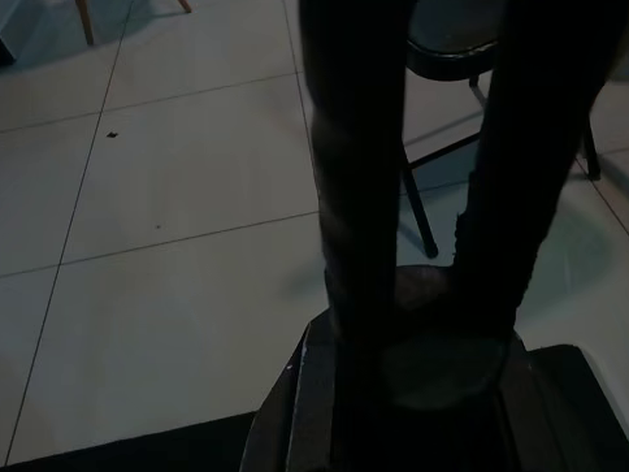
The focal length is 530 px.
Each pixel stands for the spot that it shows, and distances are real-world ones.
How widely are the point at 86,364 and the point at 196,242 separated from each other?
0.298m

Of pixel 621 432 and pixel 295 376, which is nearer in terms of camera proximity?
pixel 295 376

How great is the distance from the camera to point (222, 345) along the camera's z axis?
0.927 meters

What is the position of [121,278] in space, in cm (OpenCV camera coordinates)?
(-37.4, 8.3, 106.4)

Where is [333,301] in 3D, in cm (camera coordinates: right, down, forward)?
(0.2, 0.8, 6.8)

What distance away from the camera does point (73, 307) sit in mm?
1037

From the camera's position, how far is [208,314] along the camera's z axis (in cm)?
97.4

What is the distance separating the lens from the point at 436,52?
0.736 metres

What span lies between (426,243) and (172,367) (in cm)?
48.8

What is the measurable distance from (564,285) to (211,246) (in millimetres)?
666

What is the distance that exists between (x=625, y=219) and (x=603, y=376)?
1.024ft

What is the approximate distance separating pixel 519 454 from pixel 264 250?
99.3 cm

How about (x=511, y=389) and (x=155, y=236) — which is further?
(x=155, y=236)

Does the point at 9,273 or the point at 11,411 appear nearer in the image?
the point at 11,411

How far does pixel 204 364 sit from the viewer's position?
91.0cm

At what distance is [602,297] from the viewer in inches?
33.09

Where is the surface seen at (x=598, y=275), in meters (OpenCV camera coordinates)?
(0.481, 0.066, 0.865)

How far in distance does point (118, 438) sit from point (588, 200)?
2.993 ft

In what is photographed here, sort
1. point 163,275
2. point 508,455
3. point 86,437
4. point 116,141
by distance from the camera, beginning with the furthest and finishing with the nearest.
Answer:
point 116,141 → point 163,275 → point 86,437 → point 508,455

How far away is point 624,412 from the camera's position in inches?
28.93

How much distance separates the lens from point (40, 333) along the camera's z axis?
39.84 inches

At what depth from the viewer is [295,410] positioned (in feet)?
0.229

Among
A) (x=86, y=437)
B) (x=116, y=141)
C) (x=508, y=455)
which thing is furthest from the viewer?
(x=116, y=141)
